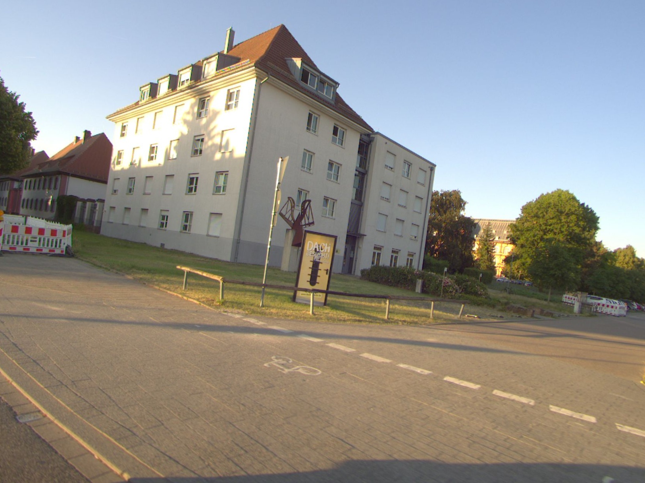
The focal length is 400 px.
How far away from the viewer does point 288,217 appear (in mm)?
27659

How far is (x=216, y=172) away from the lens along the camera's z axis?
88.2ft

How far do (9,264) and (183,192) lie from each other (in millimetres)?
18125

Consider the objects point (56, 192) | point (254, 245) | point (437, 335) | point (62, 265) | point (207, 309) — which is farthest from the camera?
point (56, 192)

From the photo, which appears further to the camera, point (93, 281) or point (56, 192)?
point (56, 192)

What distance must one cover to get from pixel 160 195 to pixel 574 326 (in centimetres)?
2998

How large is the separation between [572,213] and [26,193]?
9108 cm

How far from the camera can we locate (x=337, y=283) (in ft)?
73.6

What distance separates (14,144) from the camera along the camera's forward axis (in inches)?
982

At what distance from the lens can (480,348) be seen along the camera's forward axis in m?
9.05

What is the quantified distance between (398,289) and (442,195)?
176ft

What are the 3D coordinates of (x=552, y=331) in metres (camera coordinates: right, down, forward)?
(9.61, 3.60, 16.35)

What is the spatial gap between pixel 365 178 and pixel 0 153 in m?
25.7

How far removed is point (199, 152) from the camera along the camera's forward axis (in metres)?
29.3

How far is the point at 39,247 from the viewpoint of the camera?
54.8ft

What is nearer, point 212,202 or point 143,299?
point 143,299

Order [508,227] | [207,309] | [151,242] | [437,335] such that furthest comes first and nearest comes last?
[508,227] → [151,242] → [437,335] → [207,309]

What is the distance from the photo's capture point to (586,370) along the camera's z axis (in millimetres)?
8470

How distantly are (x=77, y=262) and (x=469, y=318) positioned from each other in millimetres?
14976

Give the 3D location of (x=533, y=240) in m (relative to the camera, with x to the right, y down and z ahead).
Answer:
(35.46, -0.06, 66.10)

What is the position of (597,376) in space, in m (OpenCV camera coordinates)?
(5.55, 2.63, 7.86)

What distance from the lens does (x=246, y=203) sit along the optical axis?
2510 cm

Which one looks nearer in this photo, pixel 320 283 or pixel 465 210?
pixel 320 283
